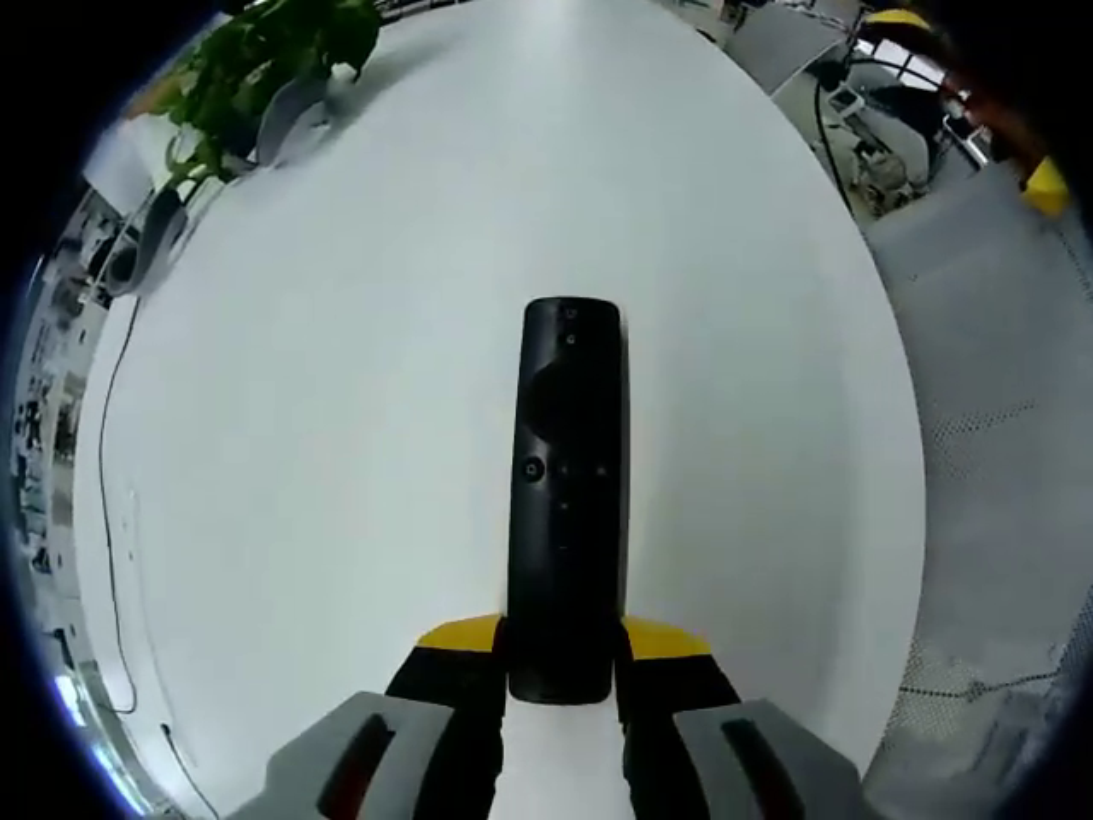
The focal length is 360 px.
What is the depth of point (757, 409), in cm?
13.4
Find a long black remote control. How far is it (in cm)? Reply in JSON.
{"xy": [564, 614], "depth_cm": 10.3}
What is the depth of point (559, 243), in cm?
15.1
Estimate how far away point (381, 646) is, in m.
0.118
